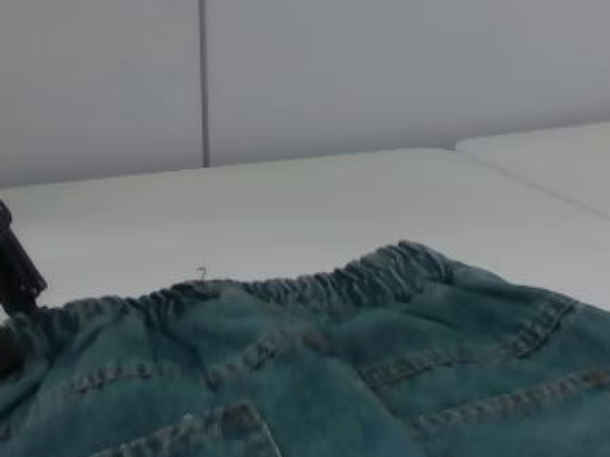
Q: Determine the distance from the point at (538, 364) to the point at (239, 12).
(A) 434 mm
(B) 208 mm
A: A
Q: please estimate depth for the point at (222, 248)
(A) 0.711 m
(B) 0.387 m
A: A
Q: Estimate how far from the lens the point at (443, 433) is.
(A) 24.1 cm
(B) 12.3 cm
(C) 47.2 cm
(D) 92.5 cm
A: C
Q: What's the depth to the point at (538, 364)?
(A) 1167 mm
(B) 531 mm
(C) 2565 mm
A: B
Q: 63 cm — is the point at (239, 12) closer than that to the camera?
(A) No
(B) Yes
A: A
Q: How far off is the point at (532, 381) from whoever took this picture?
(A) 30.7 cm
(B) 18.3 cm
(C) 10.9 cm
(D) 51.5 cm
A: D
